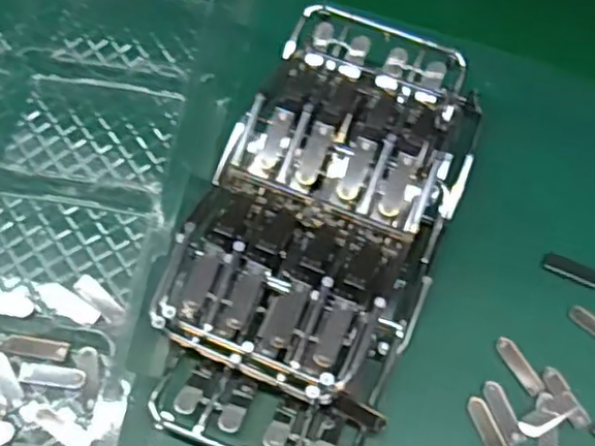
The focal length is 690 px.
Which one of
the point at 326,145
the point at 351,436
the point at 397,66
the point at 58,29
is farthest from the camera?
the point at 58,29

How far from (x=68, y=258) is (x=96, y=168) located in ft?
0.161

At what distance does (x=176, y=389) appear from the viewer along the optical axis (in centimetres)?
29.0

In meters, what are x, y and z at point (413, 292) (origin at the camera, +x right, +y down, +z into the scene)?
(0.052, 0.031, 0.304)

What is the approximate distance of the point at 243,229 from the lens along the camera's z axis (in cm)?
29.6

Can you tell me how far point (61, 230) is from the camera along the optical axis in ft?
1.082

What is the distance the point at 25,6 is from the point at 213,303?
21.5 centimetres

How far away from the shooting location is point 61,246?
32.5 cm

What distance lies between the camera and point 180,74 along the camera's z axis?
37.2 cm

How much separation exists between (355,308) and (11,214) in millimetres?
175

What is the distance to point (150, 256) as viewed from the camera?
0.305 meters

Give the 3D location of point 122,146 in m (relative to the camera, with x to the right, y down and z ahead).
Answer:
(-0.088, -0.039, 0.351)

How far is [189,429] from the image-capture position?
0.277 metres

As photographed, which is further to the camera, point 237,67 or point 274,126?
point 237,67

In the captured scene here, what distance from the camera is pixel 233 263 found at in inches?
11.37

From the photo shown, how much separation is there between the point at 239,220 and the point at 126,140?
0.091m

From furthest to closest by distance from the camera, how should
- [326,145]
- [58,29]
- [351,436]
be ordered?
[58,29], [326,145], [351,436]

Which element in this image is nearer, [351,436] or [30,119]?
[351,436]

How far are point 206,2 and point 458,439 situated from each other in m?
0.264

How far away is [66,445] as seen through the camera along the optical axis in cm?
28.6

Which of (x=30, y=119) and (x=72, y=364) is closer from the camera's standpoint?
(x=72, y=364)

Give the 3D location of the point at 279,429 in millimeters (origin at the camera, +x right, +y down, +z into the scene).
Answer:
(-7, 86, 281)

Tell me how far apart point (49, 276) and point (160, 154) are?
81mm
